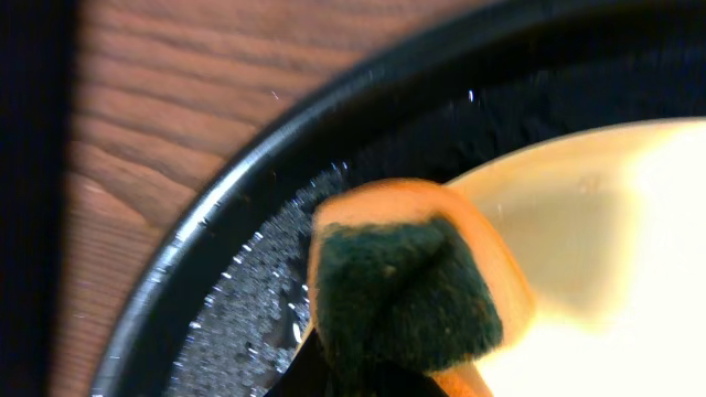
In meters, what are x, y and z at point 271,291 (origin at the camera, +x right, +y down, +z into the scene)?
(-0.028, 0.031, 0.119)

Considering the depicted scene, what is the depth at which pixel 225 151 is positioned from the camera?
122mm

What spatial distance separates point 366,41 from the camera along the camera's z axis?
110mm

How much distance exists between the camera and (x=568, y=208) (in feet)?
0.344

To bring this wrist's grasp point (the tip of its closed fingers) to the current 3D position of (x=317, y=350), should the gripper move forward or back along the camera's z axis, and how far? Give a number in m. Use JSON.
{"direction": "back", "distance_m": 0.026}

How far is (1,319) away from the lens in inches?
5.18

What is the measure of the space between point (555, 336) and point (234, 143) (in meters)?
0.119

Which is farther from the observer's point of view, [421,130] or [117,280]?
[117,280]

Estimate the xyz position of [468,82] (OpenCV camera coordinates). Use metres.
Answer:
(0.033, -0.034, 0.105)

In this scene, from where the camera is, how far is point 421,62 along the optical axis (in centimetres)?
10.6

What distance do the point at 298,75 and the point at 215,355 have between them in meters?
0.100

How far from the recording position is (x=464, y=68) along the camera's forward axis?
0.104m

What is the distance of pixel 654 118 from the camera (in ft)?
0.314

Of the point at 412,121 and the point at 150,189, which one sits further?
the point at 150,189

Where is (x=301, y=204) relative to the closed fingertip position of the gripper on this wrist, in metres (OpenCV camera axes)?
(-0.016, -0.032, 0.020)

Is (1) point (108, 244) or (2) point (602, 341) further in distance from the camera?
(1) point (108, 244)

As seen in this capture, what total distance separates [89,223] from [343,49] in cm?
11.5

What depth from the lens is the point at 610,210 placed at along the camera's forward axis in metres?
0.102

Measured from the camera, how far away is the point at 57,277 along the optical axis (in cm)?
13.9

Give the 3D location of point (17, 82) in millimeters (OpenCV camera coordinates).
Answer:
(-119, -41, 124)

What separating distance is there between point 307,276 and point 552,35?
0.099 m

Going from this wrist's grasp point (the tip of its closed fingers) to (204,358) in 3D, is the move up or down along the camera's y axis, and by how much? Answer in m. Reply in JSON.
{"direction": "down", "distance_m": 0.023}

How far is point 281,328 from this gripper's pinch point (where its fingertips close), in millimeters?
33

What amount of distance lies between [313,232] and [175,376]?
2.98 inches

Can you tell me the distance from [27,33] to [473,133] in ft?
0.512
